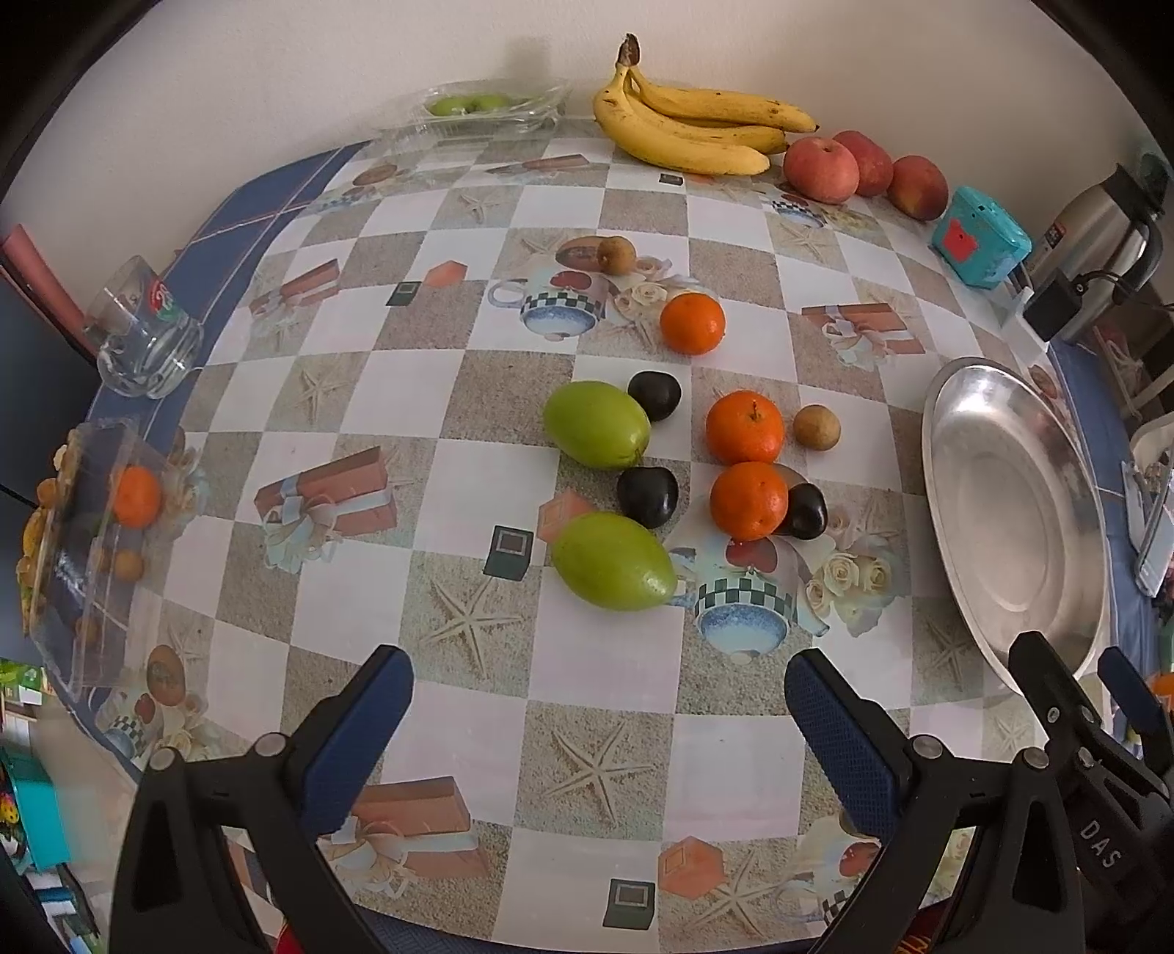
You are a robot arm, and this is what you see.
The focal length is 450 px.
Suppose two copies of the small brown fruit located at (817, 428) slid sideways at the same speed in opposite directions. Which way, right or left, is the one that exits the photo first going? right
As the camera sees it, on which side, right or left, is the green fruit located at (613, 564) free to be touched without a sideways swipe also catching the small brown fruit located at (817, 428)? left
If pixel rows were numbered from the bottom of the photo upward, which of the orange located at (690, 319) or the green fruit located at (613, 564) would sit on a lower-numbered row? the green fruit
